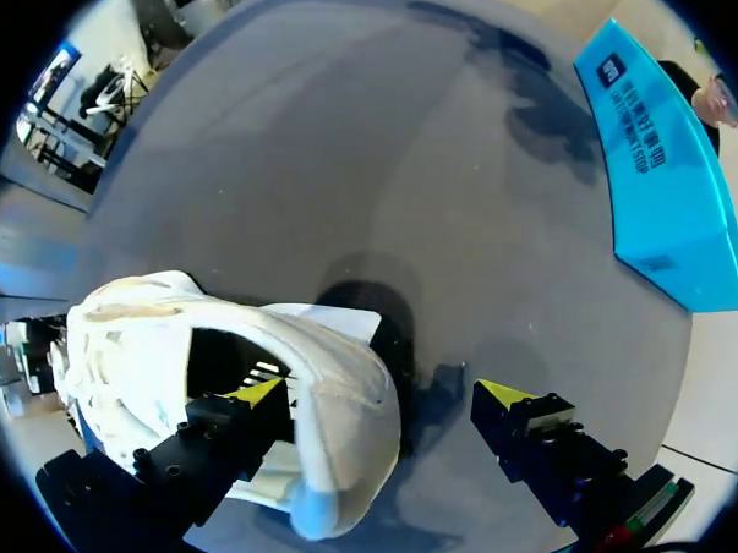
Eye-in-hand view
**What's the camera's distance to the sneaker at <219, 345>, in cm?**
That's 16.2 cm.

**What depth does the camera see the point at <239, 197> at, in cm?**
About 17.6 cm.

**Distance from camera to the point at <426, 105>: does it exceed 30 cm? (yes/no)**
no

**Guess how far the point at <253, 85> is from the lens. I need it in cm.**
It's roughly 19.2 cm from the lens.

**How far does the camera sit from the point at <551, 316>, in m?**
Somewhere near 0.163 m.

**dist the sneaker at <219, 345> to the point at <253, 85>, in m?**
It comes to 0.250 m.

